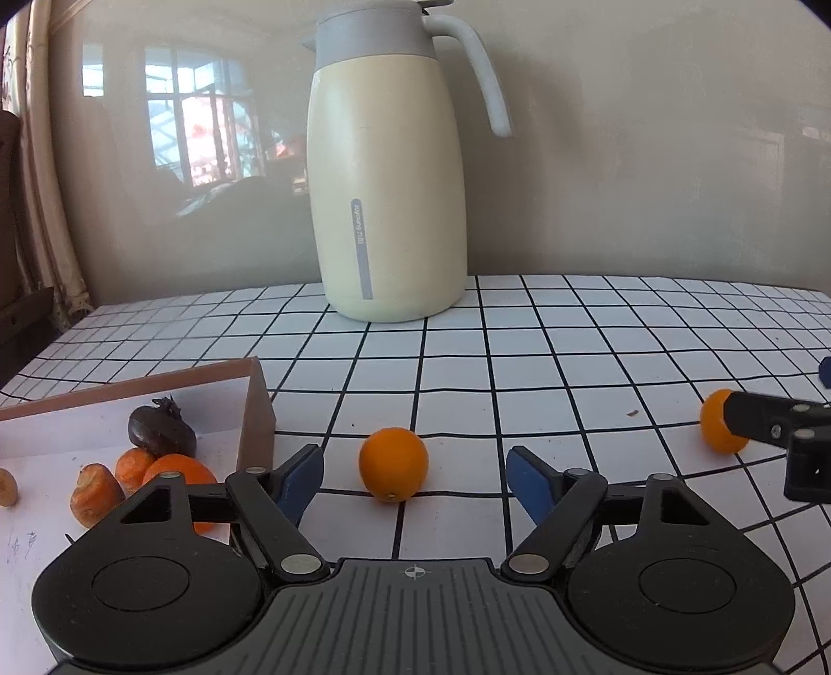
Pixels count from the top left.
Does the orange at (393,460) fit in 2 centimetres of space side to side? (yes/no)
No.
Please identify which of the black grid and the brown-rimmed shallow box is nearest the camera. Use a full sentence.
Of the two, the black grid and the brown-rimmed shallow box, the one nearest the camera is the brown-rimmed shallow box.
Give me the direct distance from the dark purple fruit at (160,430) to the brown-rimmed shallow box at (229,416). Use a full sentence.
The actual distance between the dark purple fruit at (160,430) and the brown-rimmed shallow box at (229,416) is close to 4.3 centimetres.
